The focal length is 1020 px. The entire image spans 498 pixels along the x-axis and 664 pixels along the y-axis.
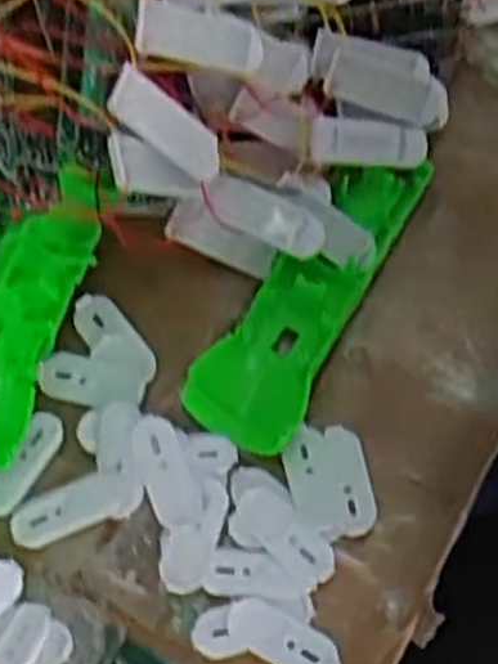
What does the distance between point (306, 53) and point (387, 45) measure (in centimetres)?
4.1

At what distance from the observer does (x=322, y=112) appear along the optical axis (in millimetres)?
464

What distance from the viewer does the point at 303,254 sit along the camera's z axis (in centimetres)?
45.6

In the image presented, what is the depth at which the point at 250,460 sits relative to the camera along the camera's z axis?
0.446 metres

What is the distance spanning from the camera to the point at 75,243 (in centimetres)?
43.4

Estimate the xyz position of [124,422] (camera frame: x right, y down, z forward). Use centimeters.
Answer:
(-5.3, 3.9, 43.8)

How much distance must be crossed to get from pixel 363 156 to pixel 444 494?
0.527 feet

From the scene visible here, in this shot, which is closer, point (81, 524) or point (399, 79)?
point (81, 524)

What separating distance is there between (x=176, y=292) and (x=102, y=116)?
0.324 ft

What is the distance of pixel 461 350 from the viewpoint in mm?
464

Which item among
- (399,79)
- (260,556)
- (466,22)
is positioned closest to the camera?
(260,556)

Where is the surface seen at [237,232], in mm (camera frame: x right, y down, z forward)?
(-5, -44, 453)

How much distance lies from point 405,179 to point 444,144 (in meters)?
0.033

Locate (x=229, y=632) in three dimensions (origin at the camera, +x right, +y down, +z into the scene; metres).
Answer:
(-0.008, 0.125, 0.420)

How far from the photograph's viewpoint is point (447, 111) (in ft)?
1.647

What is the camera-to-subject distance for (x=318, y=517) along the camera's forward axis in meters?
0.430

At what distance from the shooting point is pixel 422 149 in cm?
48.3

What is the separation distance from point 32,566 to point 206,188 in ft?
0.573

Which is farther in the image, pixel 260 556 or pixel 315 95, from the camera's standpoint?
pixel 315 95

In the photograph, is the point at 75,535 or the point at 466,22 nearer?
the point at 75,535

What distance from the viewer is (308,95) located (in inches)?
18.44

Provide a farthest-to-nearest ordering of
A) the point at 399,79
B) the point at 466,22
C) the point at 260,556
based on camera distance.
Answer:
1. the point at 466,22
2. the point at 399,79
3. the point at 260,556

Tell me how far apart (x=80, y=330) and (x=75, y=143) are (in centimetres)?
9.5
